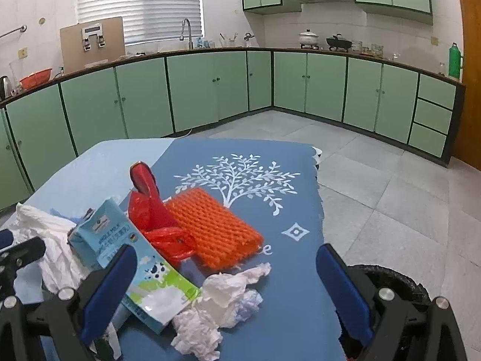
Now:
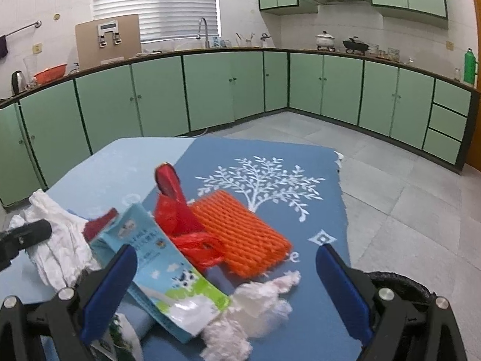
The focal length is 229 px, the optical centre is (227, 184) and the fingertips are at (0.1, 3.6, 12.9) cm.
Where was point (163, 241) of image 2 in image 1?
[135, 235]
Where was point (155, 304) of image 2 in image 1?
[129, 296]
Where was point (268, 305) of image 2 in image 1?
[237, 295]
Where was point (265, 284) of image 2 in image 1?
[235, 275]
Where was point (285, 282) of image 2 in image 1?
[254, 273]
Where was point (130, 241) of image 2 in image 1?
[104, 235]
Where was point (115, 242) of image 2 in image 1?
[91, 236]
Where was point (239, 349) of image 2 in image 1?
[208, 338]
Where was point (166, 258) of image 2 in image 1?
[139, 252]
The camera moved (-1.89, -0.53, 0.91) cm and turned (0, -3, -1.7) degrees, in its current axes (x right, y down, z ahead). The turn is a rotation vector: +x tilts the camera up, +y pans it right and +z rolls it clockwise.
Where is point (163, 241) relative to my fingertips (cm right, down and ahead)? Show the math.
Same point in image 1: (135, 235)
Lens distortion: too large to triangulate
Depth ≈ 18.0 cm
Right of the camera ≈ -5.3 cm
Down from the camera ≈ 4.7 cm
Offset = (right, down, depth) - fingertips = (-5.3, 4.7, 18.0) - (0.1, 3.6, 12.9) = (-5.4, 1.1, 5.1) cm
Would the fingertips close on that exact spot? no
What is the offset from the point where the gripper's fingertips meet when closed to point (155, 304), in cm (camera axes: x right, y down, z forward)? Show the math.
Same point in image 1: (129, 296)
Lens distortion: too large to triangulate
Depth ≈ 15.6 cm
Right of the camera ≈ -5.7 cm
Down from the camera ≈ 9.4 cm
Offset = (right, down, depth) - fingertips = (-5.7, 9.4, 15.6) - (0.1, 3.6, 12.9) = (-5.8, 5.8, 2.7) cm
Would the fingertips close on that exact spot? no
